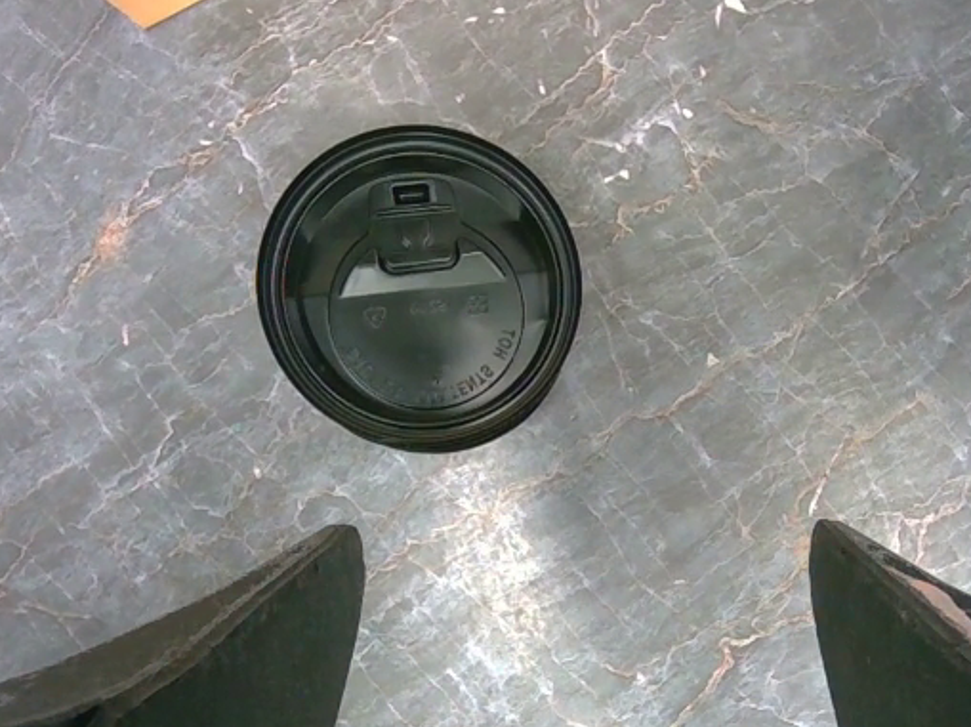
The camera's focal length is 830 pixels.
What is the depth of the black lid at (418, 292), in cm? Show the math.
Real span ≈ 9.4 cm
Edges: (418, 126), (418, 449)
Apparent span = 449 - 126 = 323 px
Depth = focal length · real span / apparent span = 830 · 9.4 / 323 = 24.2 cm
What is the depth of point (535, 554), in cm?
30.7
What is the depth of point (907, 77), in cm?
29.4
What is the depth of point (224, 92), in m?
0.30
